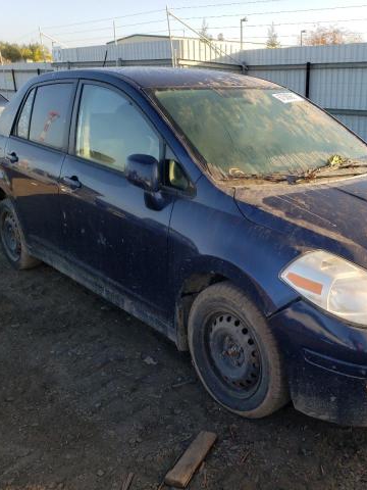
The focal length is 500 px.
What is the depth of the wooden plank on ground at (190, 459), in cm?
238.1
